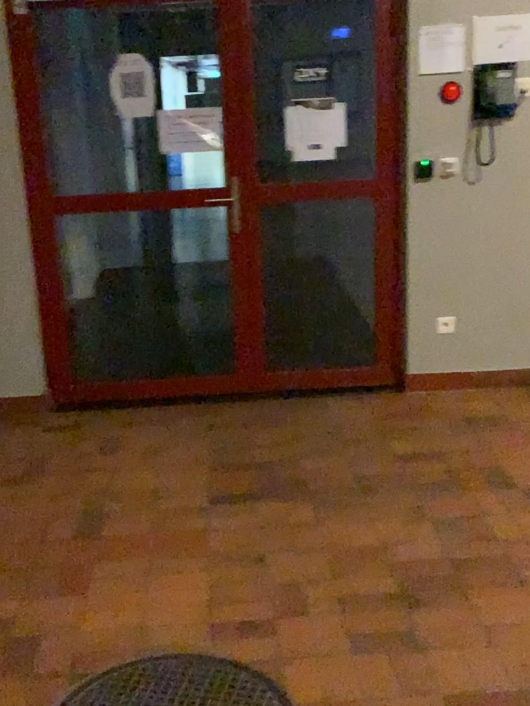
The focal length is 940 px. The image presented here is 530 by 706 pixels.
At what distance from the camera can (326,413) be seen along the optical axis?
15.3ft

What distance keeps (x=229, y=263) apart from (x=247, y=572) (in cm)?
201

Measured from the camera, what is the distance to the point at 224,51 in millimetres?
4462

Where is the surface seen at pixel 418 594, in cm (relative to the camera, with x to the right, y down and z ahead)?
(49, 76, 301)

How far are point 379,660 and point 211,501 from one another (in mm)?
1195

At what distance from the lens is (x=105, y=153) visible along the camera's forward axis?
4.67 metres

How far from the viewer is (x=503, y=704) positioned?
247 centimetres

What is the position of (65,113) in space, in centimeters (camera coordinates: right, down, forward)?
(-99, -119, 459)

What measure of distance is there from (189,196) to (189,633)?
245 cm

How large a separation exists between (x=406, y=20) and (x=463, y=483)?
218 centimetres

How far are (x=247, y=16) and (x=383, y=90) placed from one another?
0.75 metres

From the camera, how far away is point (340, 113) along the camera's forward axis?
4.61 m

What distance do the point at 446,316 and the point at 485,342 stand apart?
0.25 meters

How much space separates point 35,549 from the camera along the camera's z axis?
3363 millimetres

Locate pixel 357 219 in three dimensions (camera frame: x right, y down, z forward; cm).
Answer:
(48, -70, 490)

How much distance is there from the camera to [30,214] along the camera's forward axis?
15.1 feet

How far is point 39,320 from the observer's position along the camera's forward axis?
4767mm

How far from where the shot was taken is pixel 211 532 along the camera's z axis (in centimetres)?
345
